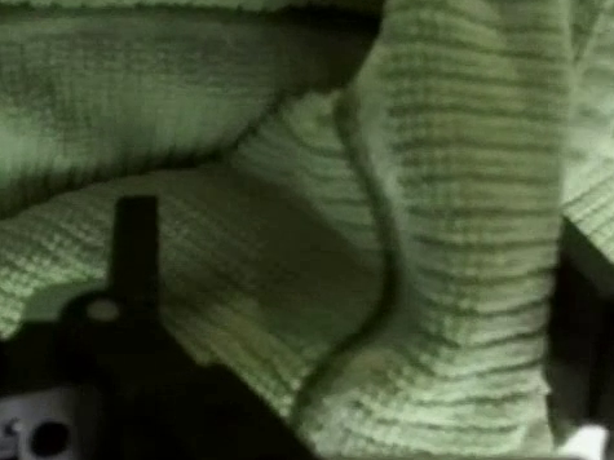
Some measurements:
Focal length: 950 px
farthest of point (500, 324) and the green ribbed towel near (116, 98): The green ribbed towel near (116, 98).
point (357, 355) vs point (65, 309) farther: Point (357, 355).
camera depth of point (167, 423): 94 mm.
